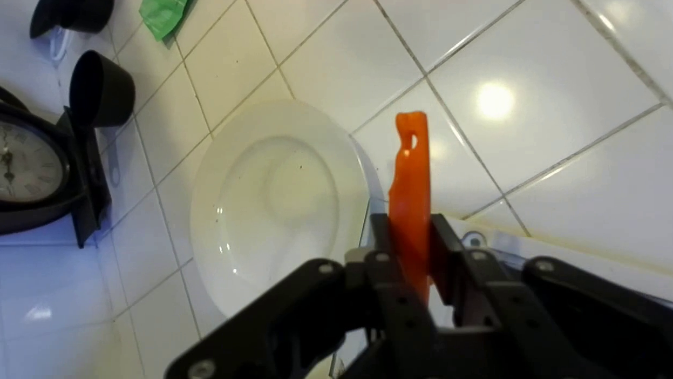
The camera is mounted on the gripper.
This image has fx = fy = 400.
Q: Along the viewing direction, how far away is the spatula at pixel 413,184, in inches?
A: 6.2 in
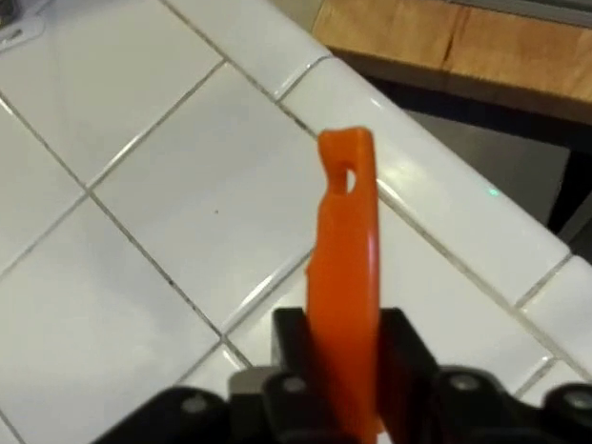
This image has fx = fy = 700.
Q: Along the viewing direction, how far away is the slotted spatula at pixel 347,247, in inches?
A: 6.4 in
